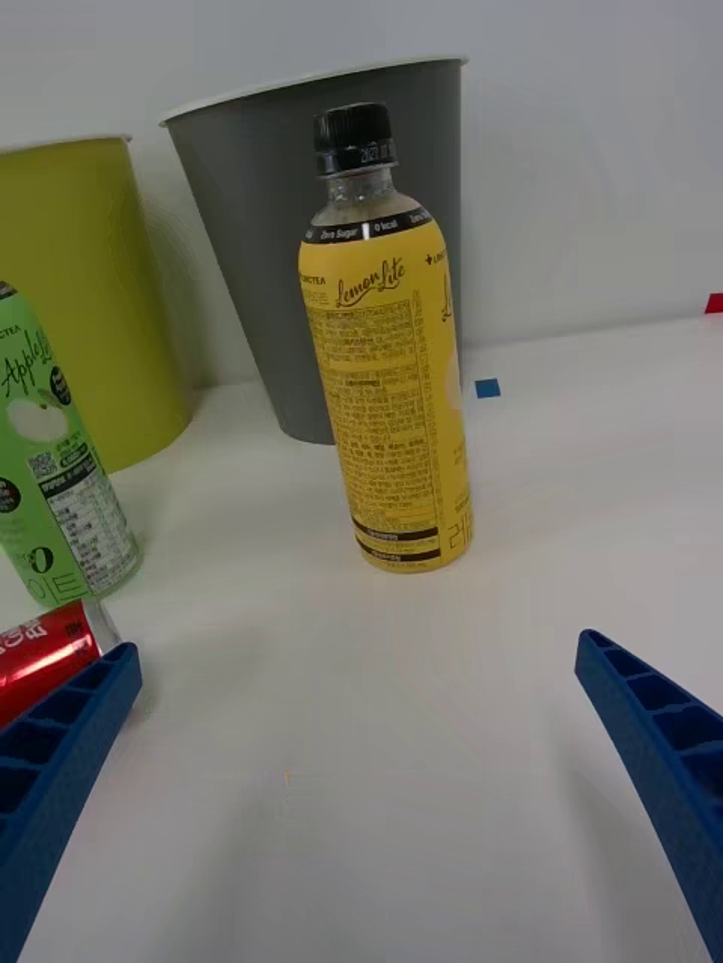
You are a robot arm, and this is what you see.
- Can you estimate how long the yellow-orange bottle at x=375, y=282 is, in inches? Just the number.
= 8.0
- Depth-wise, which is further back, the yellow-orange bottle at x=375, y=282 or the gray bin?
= gray bin
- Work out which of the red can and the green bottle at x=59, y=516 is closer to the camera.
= red can
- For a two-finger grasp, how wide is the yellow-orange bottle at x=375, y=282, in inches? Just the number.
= 2.4
